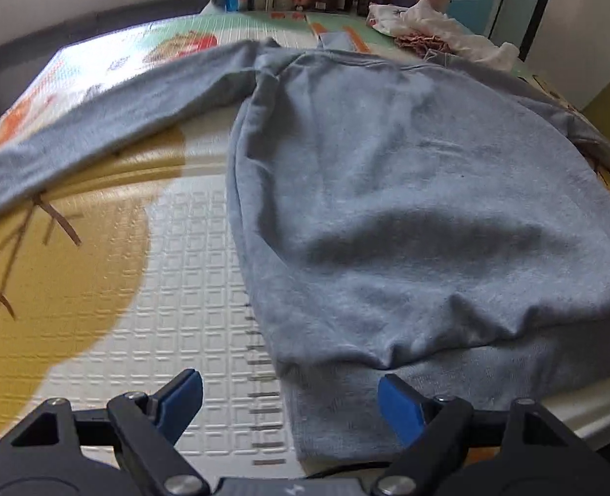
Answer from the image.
If I drew a straight line from the grey long-sleeved sweatshirt at (413, 188) to the ribbed hem at (330, 413), how long would it be? Answer: 8.4 inches
Report the point-to-point distance between the patterned mat at (71, 286) and the spot at (588, 135). Answer: 28.1 inches
Check whether the distance from the camera to the spot at (211, 191) exceeds 6 inches. True or false? Answer: True
How far does the camera sit from the patterned mat at (71, 286)? Answer: 10.1 inches
Which of the two, the ribbed hem at (330, 413) or the grey long-sleeved sweatshirt at (413, 188), is further from the camera? Answer: The grey long-sleeved sweatshirt
How much distance separates the camera from the spot at (588, 135)? Answer: 17.4 inches
What distance separates the spot at (160, 3) from the camera? Answer: 48.7 inches
